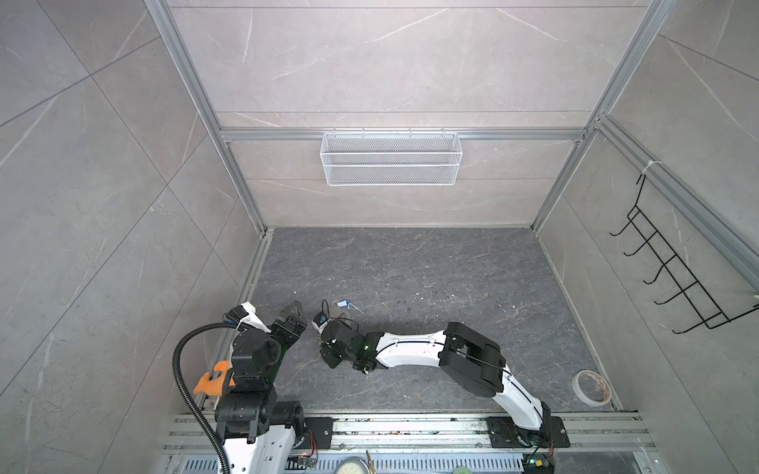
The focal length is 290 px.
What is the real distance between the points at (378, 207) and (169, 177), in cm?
68.8
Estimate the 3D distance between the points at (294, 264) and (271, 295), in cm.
14.5
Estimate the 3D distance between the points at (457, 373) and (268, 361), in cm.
34.4
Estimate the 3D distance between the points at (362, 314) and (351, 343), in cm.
28.2
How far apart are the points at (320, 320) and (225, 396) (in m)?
0.30
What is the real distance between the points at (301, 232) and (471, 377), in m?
0.92
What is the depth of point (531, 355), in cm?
89.0
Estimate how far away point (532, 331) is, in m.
0.94
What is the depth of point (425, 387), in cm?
82.7
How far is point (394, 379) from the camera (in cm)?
84.1
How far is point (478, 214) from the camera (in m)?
1.22
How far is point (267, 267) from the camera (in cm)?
110.3
